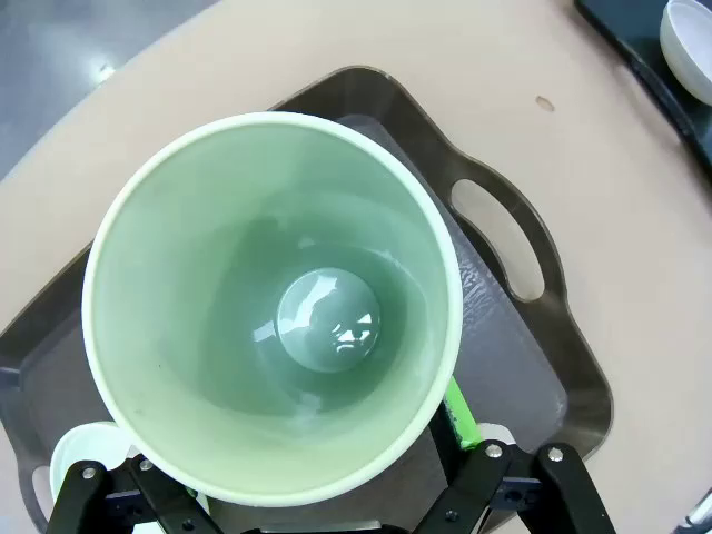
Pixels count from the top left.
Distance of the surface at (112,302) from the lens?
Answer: 0.086 meters.
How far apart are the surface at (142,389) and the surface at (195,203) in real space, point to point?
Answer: 0.050 meters.
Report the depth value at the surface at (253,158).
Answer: 0.097 meters.
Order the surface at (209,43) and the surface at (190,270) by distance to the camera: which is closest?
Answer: The surface at (190,270).
